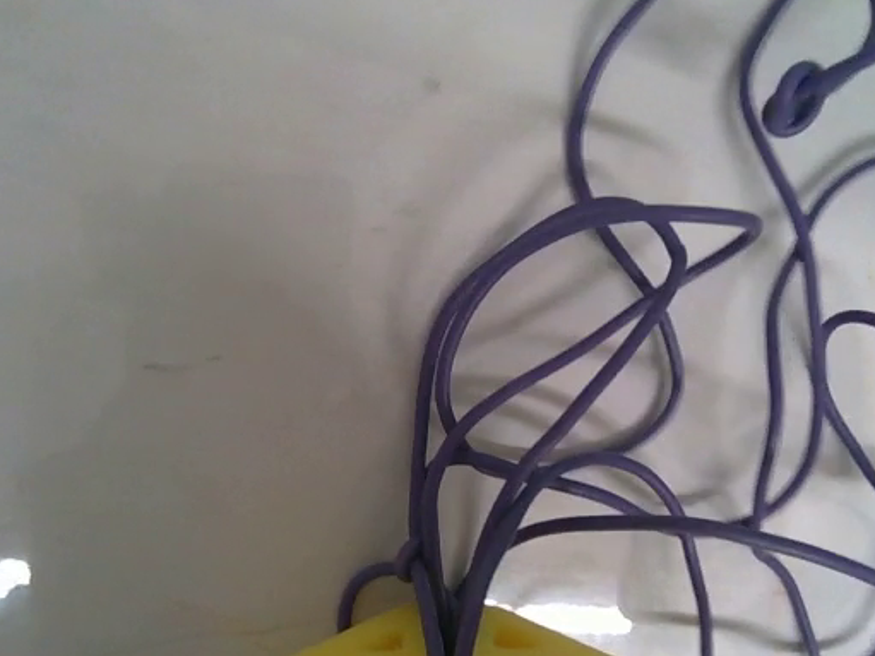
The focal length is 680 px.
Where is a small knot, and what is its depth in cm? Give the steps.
Location: (793, 105)
Opposite edges: (776, 134), (818, 66)
Size in pixels = sqrt((818 - 776)^2 + (134 - 66)^2) = 80 px
Physical size: about 1.2 cm
Depth = focal length * physical size / size in pixels = 680 * 1.2 / 80 = 10.2 cm
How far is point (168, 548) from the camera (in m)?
0.085
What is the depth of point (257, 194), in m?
0.080
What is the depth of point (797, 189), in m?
0.101
